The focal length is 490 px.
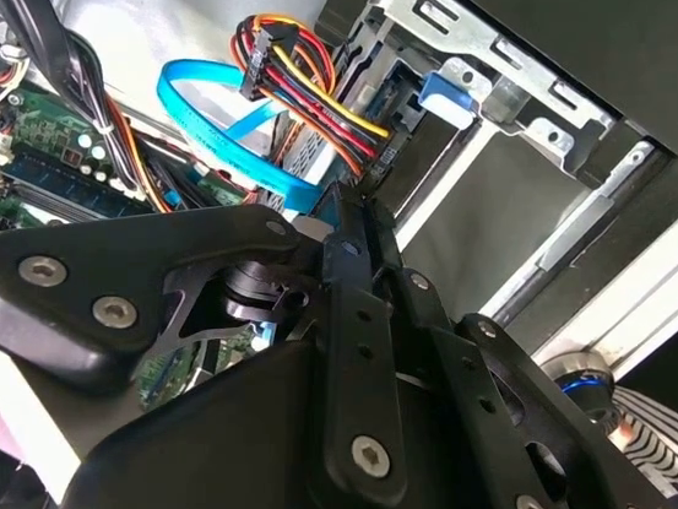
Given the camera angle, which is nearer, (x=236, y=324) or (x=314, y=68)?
(x=236, y=324)

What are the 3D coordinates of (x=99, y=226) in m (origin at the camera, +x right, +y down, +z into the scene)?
(-0.041, -0.005, 0.082)

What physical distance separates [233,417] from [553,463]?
6.7 cm

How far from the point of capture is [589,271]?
16.7 centimetres

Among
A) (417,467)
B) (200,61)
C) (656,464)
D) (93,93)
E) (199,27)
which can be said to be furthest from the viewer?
(656,464)

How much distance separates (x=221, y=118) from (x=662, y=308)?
1.282 feet

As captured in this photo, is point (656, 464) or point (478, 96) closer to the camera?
point (478, 96)

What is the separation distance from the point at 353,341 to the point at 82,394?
0.042 metres

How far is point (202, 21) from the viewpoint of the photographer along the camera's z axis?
271mm

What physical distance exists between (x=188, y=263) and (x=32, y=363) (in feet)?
0.098

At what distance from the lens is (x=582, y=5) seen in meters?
0.121

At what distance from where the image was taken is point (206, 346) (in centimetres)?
31.5

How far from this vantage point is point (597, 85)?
13.2cm

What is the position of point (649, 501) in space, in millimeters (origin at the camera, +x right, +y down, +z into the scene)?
(54, 43, 86)

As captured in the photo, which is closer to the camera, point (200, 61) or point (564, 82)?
point (564, 82)

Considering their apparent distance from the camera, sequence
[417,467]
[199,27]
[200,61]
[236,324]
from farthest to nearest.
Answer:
[199,27]
[200,61]
[236,324]
[417,467]

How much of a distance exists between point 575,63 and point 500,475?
0.354 ft

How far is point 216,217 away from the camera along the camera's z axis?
0.102 meters

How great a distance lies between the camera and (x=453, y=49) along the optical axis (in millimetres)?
130

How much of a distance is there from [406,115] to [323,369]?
10.3 cm

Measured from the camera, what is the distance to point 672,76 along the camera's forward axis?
0.435 feet

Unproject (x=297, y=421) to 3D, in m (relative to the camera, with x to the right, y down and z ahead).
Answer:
(-0.006, 0.025, 0.072)

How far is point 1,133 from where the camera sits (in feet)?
0.902
